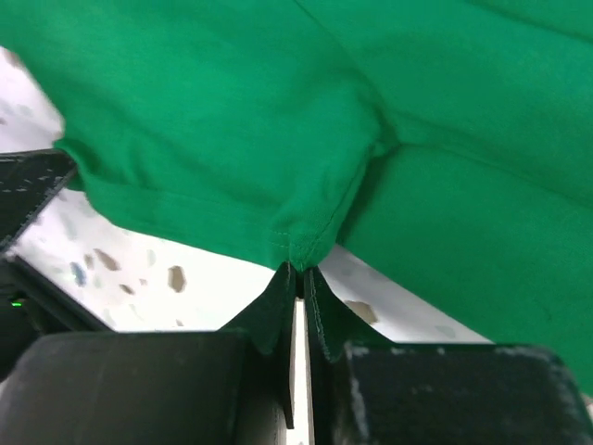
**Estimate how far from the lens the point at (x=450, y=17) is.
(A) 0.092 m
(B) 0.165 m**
(A)

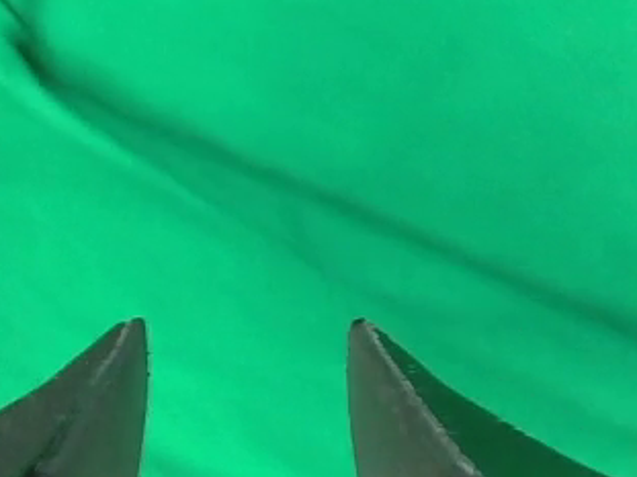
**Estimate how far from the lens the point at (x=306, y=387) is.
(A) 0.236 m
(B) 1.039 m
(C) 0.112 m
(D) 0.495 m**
(A)

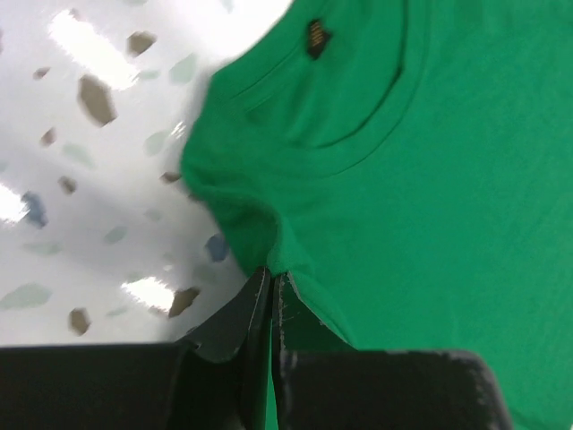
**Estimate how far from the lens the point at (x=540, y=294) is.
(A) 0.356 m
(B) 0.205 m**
(A)

